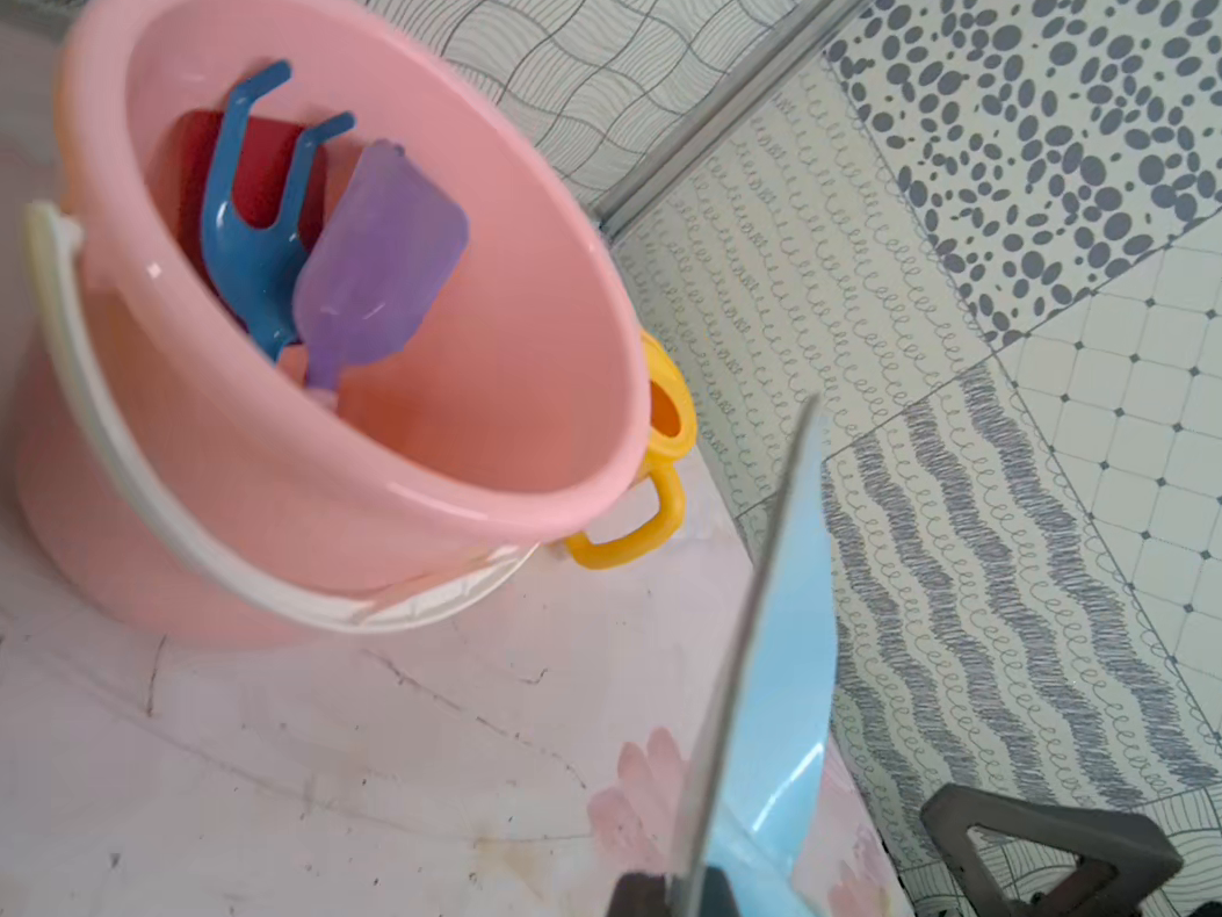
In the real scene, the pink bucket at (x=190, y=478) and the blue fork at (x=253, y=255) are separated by 12 cm, point to point.
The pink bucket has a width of 21 cm.
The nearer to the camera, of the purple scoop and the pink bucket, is the pink bucket.
